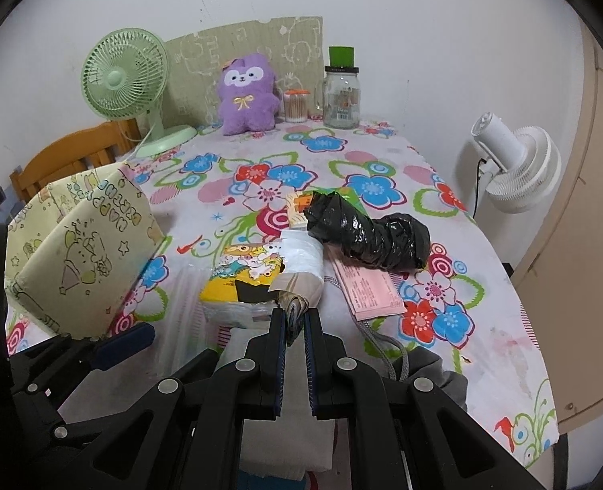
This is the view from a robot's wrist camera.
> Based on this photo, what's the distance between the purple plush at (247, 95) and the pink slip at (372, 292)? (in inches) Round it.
I'd say 19in.
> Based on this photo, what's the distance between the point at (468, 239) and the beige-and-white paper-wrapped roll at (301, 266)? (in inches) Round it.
I'd say 8in.
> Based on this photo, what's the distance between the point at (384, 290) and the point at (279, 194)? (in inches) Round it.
I'd say 7in.
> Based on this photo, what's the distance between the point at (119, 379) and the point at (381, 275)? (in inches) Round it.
I'd say 9in.
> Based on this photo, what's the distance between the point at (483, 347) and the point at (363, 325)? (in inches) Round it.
I'd say 4in.
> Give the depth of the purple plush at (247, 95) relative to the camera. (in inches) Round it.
Its depth is about 18in.
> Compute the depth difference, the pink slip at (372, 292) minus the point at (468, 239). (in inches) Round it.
Depth difference is -2in.
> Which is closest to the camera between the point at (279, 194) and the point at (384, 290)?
The nearer one is the point at (384, 290).
